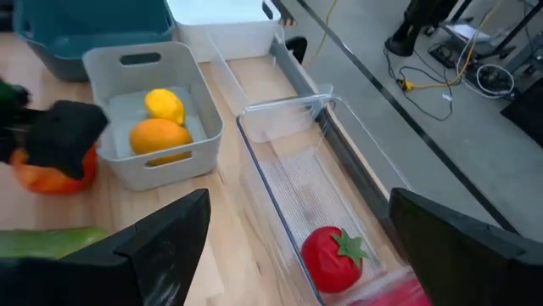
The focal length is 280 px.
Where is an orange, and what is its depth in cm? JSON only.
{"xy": [159, 137], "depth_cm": 33.9}
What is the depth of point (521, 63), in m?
2.281
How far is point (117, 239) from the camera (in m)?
0.066
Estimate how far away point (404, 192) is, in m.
0.099
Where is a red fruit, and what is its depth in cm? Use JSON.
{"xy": [333, 257], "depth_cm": 27.9}
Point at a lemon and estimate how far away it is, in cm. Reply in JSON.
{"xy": [164, 105], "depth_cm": 38.3}
